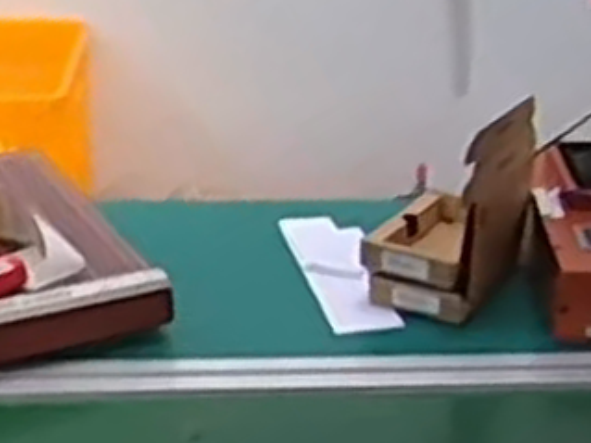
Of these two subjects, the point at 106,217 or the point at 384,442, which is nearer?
the point at 384,442

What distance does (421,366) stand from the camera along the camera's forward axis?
0.998 meters

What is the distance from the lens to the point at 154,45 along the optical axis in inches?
99.72

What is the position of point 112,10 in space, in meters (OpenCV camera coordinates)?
(-0.336, -0.386, 2.520)

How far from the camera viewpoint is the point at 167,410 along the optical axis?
931 mm

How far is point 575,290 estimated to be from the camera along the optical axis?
3.304ft

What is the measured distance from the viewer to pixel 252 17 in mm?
2391

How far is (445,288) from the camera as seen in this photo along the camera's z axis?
40.01 inches

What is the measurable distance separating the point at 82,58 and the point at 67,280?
4.063 ft

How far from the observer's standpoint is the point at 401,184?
2.418 m

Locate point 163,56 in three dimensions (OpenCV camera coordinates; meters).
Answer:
(-0.242, -0.303, 2.530)

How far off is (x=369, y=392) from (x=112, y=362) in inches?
7.31

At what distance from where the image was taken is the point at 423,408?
3.108 feet

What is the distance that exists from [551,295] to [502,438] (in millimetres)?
125

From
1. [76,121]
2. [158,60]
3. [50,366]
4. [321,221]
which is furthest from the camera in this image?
[158,60]

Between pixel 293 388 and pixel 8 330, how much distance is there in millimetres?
203

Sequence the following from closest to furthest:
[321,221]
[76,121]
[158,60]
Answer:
1. [321,221]
2. [76,121]
3. [158,60]

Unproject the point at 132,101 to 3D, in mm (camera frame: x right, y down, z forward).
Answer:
(-310, -229, 2611)

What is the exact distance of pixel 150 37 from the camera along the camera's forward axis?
253.3 centimetres

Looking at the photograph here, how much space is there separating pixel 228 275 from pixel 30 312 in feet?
0.624

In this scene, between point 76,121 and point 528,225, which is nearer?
point 528,225

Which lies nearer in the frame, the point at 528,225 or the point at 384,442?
the point at 384,442

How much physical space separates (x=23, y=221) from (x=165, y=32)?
4.938 feet
